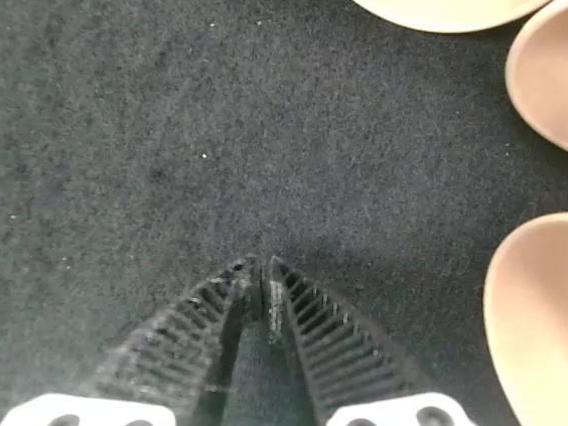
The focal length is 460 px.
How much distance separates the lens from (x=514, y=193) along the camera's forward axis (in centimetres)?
15.0

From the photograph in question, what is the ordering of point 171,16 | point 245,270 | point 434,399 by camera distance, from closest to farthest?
point 434,399 → point 245,270 → point 171,16

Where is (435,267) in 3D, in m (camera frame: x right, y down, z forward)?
(0.049, 0.017, 0.147)

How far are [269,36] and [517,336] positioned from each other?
119 mm

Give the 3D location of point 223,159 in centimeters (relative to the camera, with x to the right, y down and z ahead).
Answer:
(-1.9, -1.7, 14.2)

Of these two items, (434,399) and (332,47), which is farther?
(332,47)

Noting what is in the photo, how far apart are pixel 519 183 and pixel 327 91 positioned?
0.071m

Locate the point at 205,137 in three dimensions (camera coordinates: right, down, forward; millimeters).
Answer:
(-24, -24, 142)

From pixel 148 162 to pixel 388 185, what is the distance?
0.248 ft

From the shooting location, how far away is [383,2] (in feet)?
0.480

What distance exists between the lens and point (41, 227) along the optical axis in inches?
5.36

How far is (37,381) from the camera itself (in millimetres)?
134

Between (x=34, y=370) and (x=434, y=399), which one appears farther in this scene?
(x=34, y=370)

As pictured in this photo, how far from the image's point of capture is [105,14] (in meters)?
0.138

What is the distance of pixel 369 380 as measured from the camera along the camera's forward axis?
0.085m

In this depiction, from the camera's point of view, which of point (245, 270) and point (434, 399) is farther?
point (245, 270)

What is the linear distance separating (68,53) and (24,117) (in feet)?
0.076

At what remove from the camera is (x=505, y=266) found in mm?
135

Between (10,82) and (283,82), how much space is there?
0.082 meters

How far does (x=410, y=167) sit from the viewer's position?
148 mm

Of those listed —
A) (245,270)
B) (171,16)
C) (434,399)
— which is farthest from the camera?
(171,16)

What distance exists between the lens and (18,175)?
5.37 inches

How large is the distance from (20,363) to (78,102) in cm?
7.8
